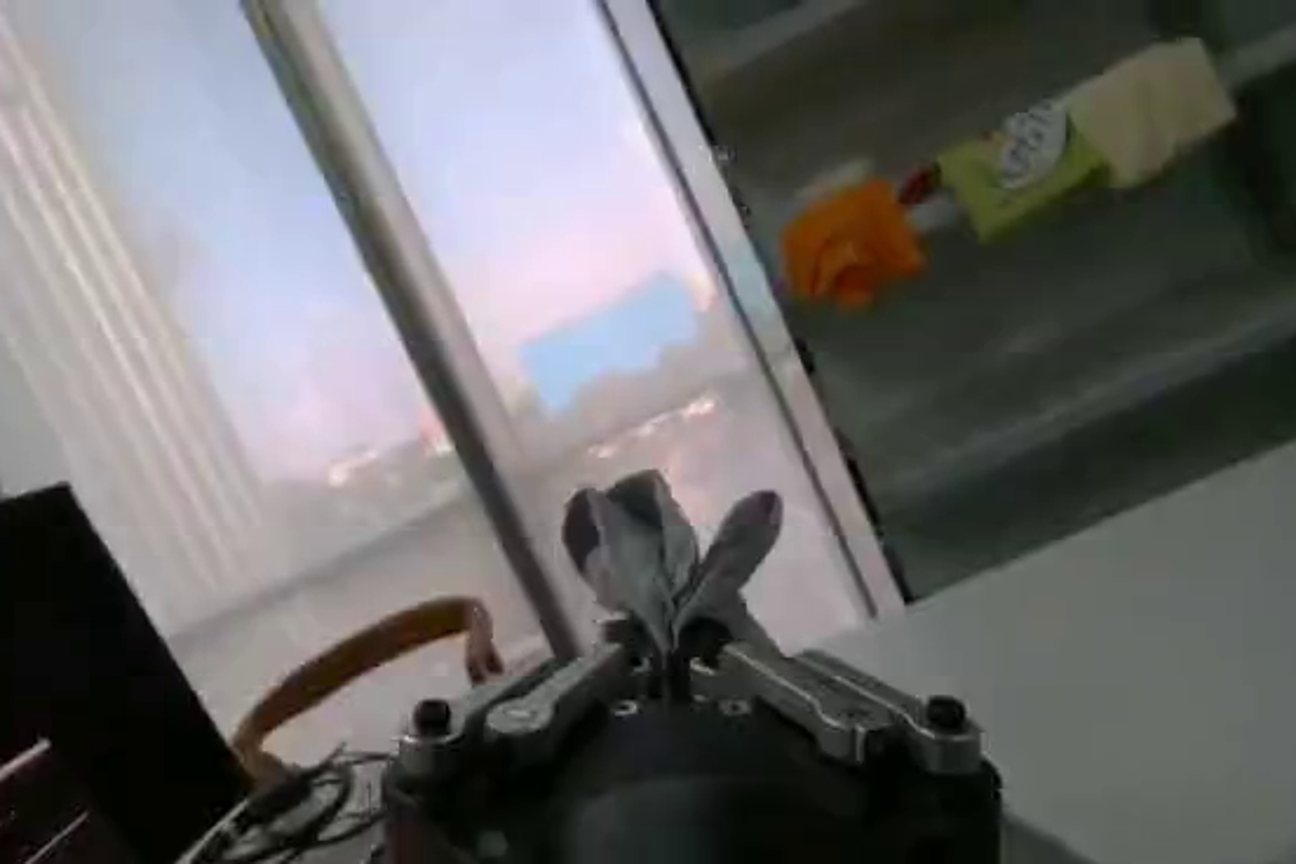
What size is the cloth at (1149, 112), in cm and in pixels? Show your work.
Real size ≈ 19.2 cm
Opposite edges: (1093, 145), (1217, 73)
Apparent size = √((1217 - 1093)² + (145 - 73)²) = 143 px
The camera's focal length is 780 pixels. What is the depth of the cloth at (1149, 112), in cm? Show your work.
Depth = focal length × real size / apparent size = 780 × 19.2 / 143 = 104.7 cm
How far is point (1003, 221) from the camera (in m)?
1.088
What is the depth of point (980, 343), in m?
1.490
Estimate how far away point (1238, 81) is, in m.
1.087
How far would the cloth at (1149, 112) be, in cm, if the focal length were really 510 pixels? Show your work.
Depth = focal length × real size / apparent size = 510 × 19.2 / 143 = 68.5 cm
